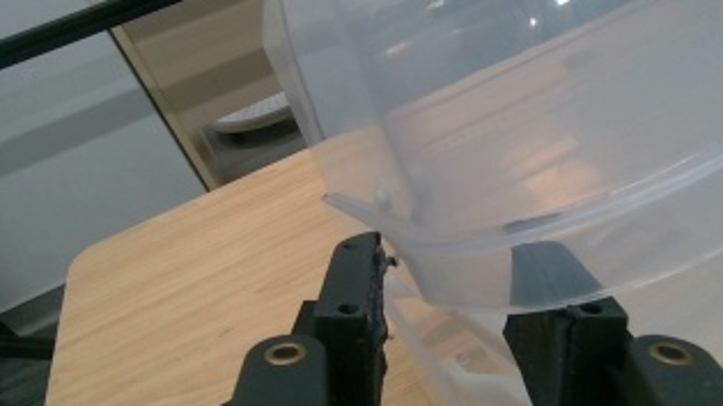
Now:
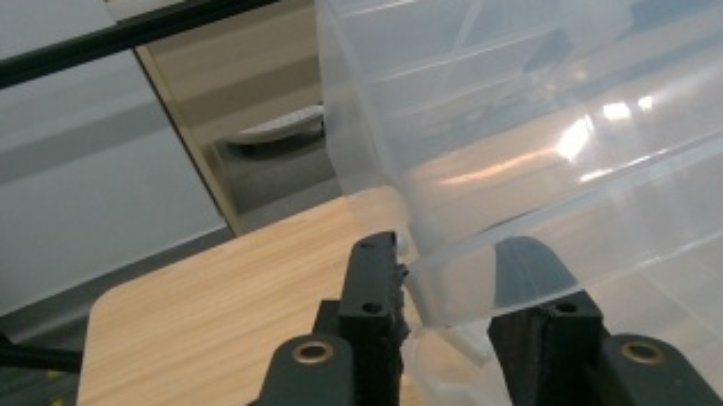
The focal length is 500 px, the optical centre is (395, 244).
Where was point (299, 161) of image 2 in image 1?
[290, 145]
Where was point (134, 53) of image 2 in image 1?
[113, 39]
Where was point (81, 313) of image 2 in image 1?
hidden
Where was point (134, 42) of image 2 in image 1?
[109, 23]
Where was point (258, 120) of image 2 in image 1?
[243, 103]
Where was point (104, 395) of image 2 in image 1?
[81, 339]
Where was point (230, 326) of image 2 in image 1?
[203, 269]
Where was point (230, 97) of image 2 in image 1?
[214, 81]
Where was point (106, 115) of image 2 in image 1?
[91, 105]
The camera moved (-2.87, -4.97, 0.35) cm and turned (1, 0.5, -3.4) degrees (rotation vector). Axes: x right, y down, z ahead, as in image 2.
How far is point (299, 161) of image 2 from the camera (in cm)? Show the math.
In image 1: (290, 145)
Lens distortion: small
Without the rotation = (290, 145) rotated by (-1, -0.5, 3.4) degrees = (292, 148)
Shift in y = 148 - 161 = -13 px
Pixels from centre = 148 - 244 = -96 px
Depth = (focal length * move down - pixels from centre * move ahead) / shift = (500 * (-4.97) - (-96) * 0.35) / (-13) = (-2485 - (-33.6)) / (-13) = -2451.4 / (-13) = 188.6 cm
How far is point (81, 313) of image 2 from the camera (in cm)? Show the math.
In image 1: hidden, so can't triangulate
Estimated depth ~ 142.7 cm
